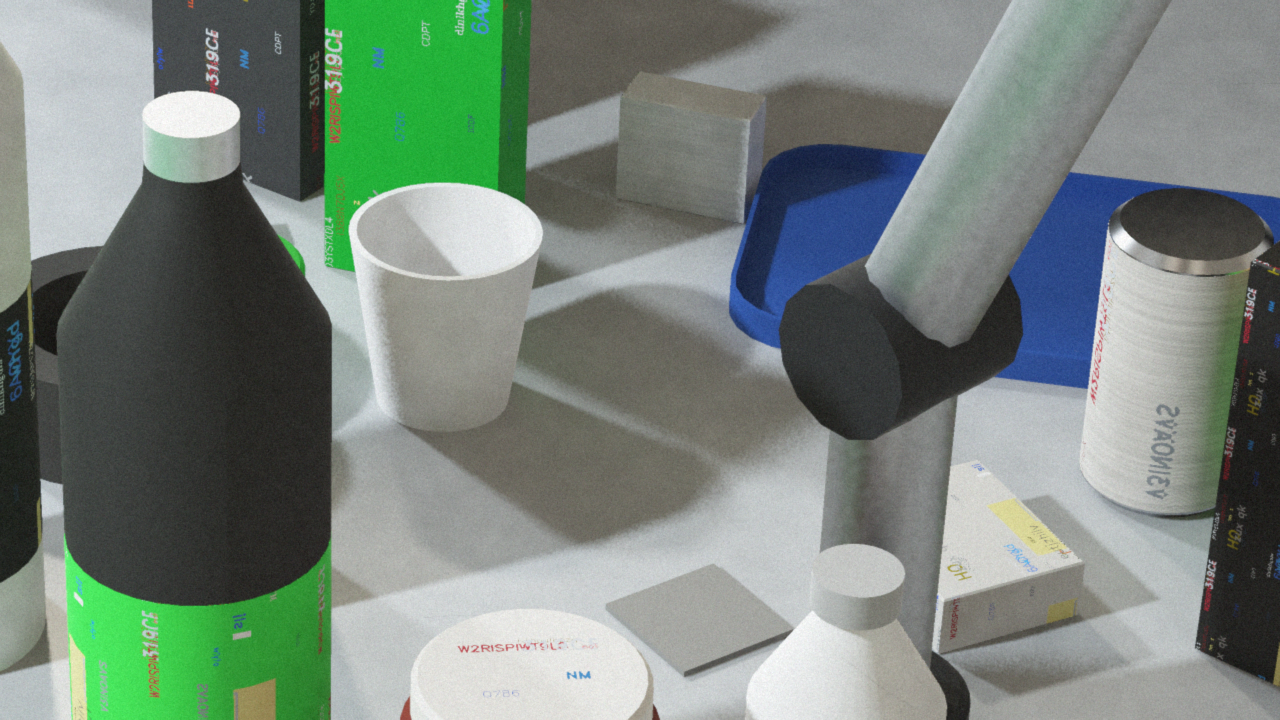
For this image, determine the depth of the cup at pixel (444, 299). Reply in plain English.
Answer: About 5.3 feet.
Tell me the distance from the viewpoint to the can at pixel (1167, 348). Reply in plain English.
Answer: I'd estimate 5.2 feet.
Camera-to-point at (1255, 449) range? Reply in plain English.
Answer: About 4.9 feet from the camera.
distance from the box at pixel (690, 146) to the point at (343, 163)? Reply in plain English.
Answer: It comes to 0.5 feet.
Work out how far the point at (767, 310) is from the camera's viewpoint. Reply in plain English.
Answer: It's about 5.7 feet away.
Depth comparison between the bottle at pixel (196, 448) and the box at pixel (690, 146): which is farther? Reply in plain English.
Answer: Farther: the box
